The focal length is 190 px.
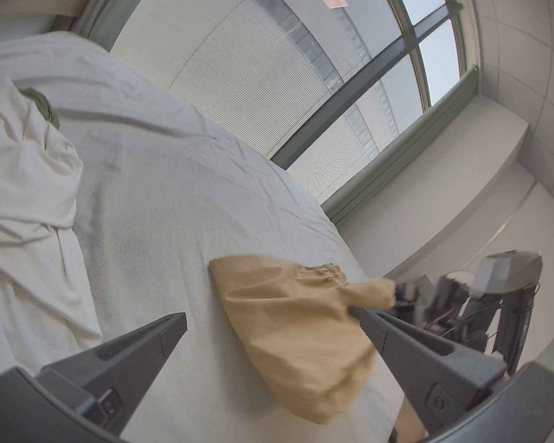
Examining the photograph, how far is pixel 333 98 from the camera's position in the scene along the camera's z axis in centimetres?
125.0

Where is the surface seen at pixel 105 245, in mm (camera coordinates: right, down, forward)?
(-198, 28, 166)

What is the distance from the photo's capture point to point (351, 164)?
169.8 cm

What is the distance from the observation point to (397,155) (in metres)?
1.649

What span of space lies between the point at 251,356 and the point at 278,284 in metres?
0.096

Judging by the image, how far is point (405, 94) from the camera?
1340 millimetres

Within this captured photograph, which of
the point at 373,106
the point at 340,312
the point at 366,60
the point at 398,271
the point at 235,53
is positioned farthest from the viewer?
the point at 398,271

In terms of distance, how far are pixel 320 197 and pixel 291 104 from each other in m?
0.948

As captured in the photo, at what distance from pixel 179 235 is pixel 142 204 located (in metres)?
0.077

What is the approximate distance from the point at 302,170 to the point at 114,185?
1.471m

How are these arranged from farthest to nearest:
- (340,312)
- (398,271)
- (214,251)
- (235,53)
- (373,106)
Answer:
(398,271)
(373,106)
(235,53)
(214,251)
(340,312)

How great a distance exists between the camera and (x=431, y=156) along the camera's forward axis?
1666mm

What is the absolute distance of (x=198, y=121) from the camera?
27.90 inches

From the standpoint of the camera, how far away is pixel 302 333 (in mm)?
182

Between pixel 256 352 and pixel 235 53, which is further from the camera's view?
pixel 235 53

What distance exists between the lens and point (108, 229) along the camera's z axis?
180mm

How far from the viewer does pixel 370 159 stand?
5.676 feet

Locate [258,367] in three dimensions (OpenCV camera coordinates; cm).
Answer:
(-1.7, 14.8, 15.9)

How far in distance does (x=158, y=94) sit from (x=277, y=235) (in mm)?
733

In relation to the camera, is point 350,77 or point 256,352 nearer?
point 256,352

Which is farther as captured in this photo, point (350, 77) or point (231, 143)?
point (350, 77)

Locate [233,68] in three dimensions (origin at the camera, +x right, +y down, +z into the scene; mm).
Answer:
(-249, -907, 899)

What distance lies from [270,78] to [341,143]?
795 millimetres
